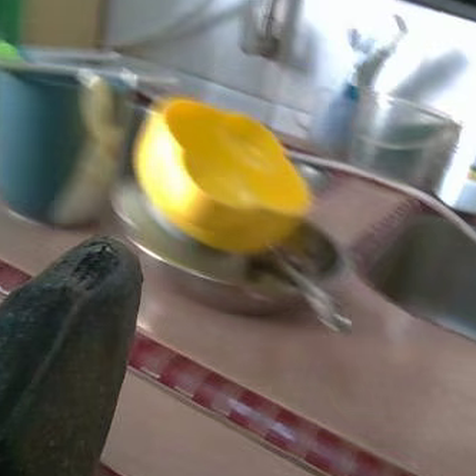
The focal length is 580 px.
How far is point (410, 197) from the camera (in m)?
0.649
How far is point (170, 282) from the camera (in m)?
0.320
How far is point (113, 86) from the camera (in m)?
0.332
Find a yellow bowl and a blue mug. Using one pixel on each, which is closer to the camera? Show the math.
Yellow bowl: pixel (215, 170), depth: about 36.8 cm
Blue mug: pixel (59, 125), depth: about 32.8 cm
Depths: 32.8 < 36.8
Answer: blue mug
